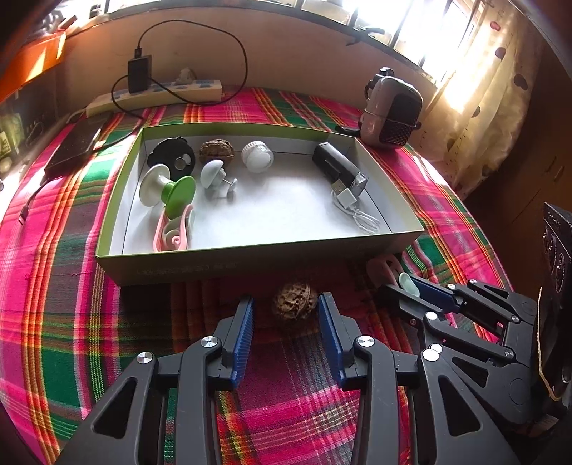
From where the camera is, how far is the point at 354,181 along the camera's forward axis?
0.200 metres

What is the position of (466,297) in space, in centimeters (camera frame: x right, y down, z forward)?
(13.3, 4.0, 11.9)

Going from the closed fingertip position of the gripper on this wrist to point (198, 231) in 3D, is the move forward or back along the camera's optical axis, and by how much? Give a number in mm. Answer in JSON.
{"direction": "forward", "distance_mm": 21}

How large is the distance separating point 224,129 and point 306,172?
0.319 feet

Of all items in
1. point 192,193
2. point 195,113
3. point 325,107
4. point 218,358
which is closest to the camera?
point 218,358

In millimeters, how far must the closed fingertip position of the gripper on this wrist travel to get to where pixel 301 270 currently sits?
31

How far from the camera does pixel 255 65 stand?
1.193 ft

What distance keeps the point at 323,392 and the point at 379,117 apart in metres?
0.358

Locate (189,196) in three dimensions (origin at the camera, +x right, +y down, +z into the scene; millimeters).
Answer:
(-71, -34, 150)

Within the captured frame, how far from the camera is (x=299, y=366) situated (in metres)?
0.116

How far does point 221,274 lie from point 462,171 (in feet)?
2.875

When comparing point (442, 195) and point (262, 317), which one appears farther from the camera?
point (442, 195)

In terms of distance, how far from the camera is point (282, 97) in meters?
0.395

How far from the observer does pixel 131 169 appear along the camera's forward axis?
0.142m

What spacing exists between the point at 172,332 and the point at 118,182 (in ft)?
0.351

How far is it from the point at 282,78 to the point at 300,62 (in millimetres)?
61

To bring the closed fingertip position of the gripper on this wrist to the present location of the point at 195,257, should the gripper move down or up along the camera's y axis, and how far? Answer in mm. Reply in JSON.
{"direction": "up", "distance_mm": 28}

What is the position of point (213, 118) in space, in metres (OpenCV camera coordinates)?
(-0.103, -0.179, 0.267)

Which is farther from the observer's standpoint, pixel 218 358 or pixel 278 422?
pixel 278 422

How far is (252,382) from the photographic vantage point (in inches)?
4.12

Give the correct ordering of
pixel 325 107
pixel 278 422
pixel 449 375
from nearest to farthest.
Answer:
1. pixel 449 375
2. pixel 278 422
3. pixel 325 107

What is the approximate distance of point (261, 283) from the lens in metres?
0.142

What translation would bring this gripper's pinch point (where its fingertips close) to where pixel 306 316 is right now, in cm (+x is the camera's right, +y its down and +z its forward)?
(1.2, 0.6, -1.3)

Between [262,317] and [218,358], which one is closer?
[218,358]

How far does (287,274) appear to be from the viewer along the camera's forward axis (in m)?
0.150

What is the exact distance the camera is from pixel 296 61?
376 millimetres

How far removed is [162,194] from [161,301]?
0.073 metres
